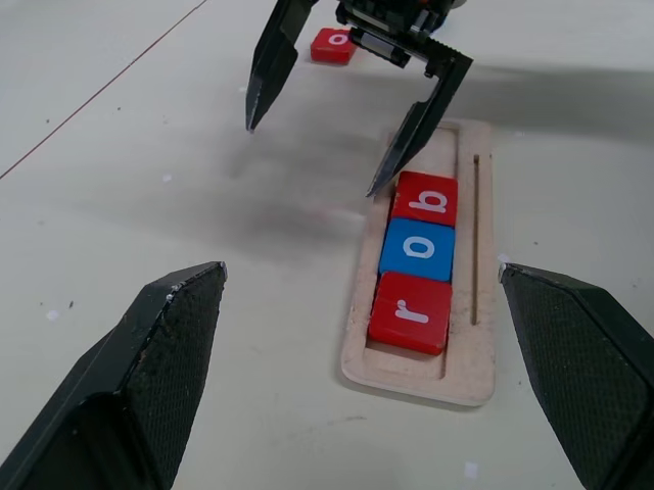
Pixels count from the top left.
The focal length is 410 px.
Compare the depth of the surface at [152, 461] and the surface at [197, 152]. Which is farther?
The surface at [197, 152]
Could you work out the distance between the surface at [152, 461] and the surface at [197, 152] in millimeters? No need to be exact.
193 millimetres
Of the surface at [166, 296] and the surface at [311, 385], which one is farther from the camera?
The surface at [311, 385]
